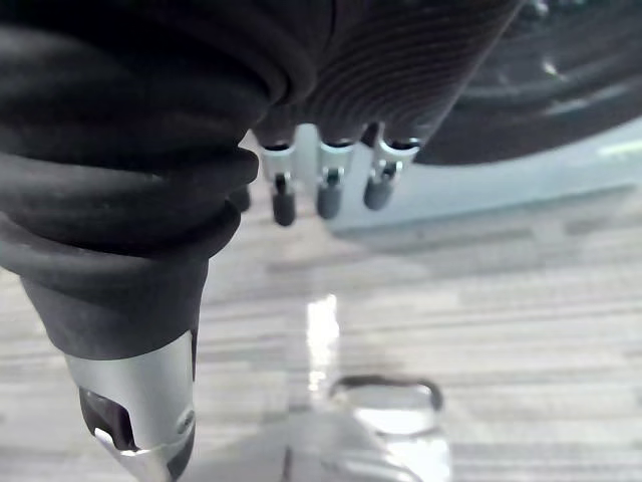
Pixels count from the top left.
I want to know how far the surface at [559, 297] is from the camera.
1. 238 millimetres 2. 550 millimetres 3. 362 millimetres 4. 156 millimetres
4.
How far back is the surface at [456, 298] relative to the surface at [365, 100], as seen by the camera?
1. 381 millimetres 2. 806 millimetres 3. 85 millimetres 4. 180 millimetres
3.
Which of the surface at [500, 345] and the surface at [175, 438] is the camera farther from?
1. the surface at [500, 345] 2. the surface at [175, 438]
1.
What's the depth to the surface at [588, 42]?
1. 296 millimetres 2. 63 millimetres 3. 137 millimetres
3.
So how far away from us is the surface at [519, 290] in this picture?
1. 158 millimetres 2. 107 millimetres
1.
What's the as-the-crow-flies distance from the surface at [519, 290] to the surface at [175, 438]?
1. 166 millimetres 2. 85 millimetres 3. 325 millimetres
1.
